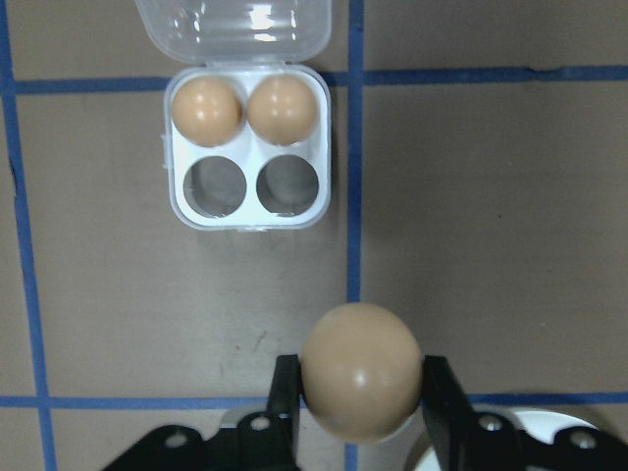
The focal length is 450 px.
Now find how far the brown egg at [361, 370] is from the tray at [249, 214].
=> ~177 millimetres.
How far does the spot at pixel [197, 169] lie from the point of view of this shot?
=> ~297 millimetres.
Measure how far the spot at pixel [197, 169] and the spot at pixel [364, 301] are from each other.
=> ~152 millimetres.
Could you tell me how far apart the spot at pixel [613, 412] and the spot at pixel [365, 238] really are?
=> ~238 millimetres.
The tray at [249, 214] farther than the brown egg at [361, 370] by?
=> ~159 millimetres.
